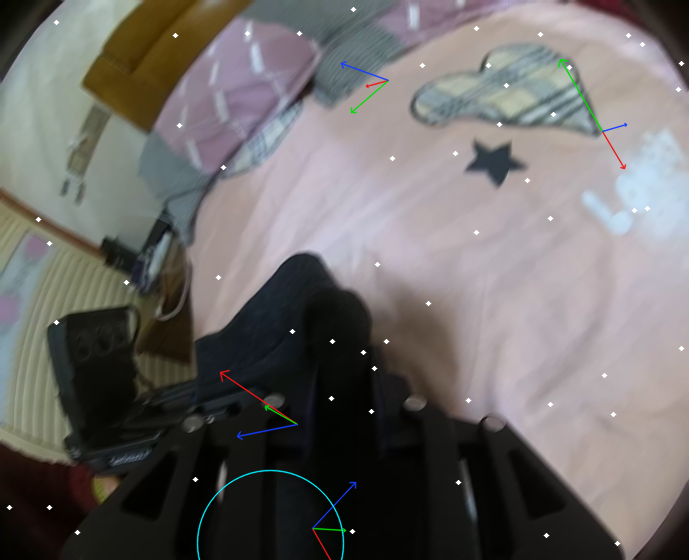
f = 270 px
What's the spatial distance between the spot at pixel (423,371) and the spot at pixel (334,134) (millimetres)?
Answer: Straight line: 271 mm.
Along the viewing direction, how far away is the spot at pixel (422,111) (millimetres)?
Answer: About 209 mm from the camera.
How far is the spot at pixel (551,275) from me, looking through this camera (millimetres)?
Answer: 106 mm, roughly.
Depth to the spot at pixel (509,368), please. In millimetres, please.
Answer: Somewhere near 105 mm.
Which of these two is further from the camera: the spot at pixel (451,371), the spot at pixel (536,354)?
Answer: The spot at pixel (451,371) is more distant.
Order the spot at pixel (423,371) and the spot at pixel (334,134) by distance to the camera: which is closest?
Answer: The spot at pixel (423,371) is the nearer one.
